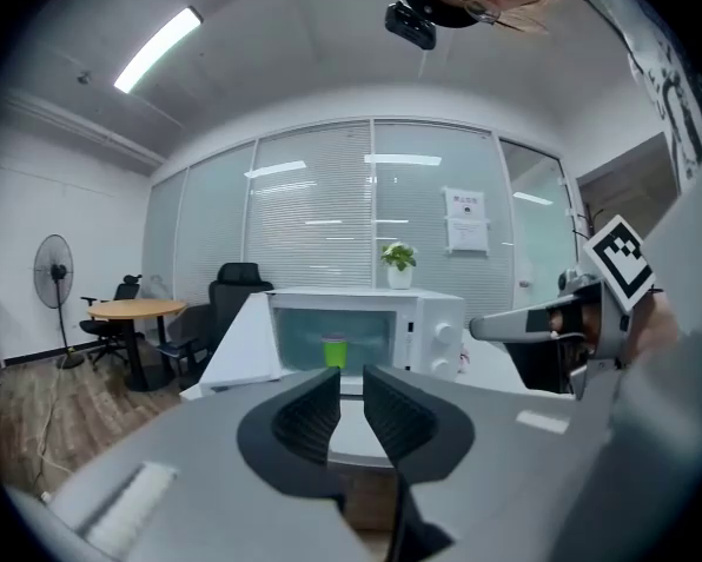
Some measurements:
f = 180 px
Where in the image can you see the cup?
332,352
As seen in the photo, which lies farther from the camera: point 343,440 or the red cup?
not in frame
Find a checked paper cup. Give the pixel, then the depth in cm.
no checked paper cup in view
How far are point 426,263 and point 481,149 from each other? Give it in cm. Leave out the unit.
117.0
